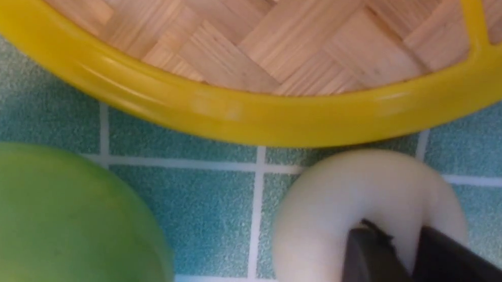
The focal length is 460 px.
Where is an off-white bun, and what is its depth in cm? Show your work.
Location: (374, 185)
Opposite edges: (278, 279), (437, 173)
Size in pixels = sqrt((437 - 278)^2 + (279 - 173)^2) = 191 px
Real size: about 5.1 cm
Depth = focal length * real size / size in pixels = 460 * 5.1 / 191 = 12.3 cm
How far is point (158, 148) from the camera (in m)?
0.14
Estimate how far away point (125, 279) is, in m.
0.09
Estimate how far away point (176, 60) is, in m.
0.11
